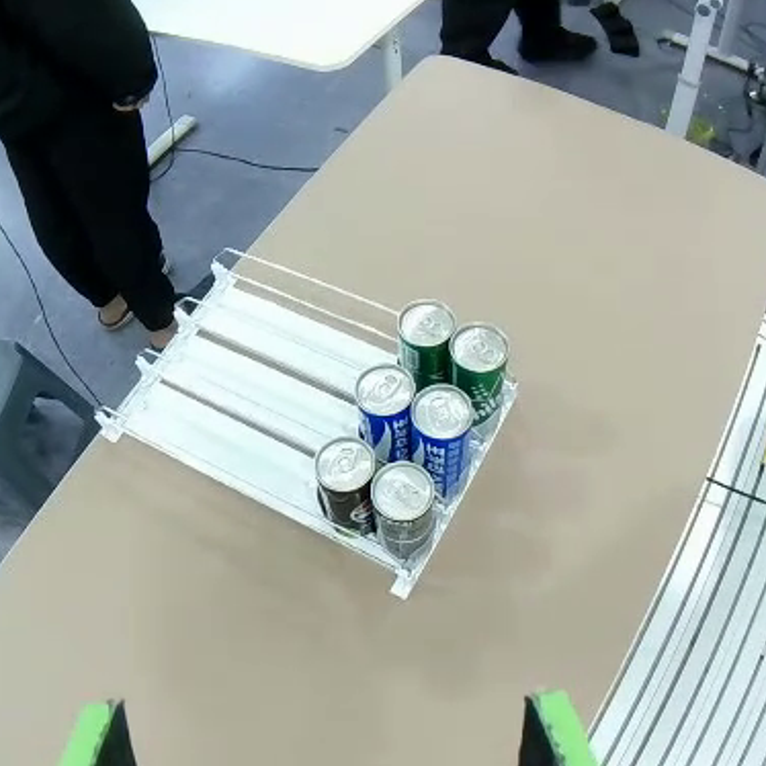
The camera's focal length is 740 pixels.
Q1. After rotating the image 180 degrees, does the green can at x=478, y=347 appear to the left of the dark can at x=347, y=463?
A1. yes

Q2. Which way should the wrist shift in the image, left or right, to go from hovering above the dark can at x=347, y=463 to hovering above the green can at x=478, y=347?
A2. right

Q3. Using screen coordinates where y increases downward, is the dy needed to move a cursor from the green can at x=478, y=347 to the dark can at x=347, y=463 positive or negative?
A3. positive

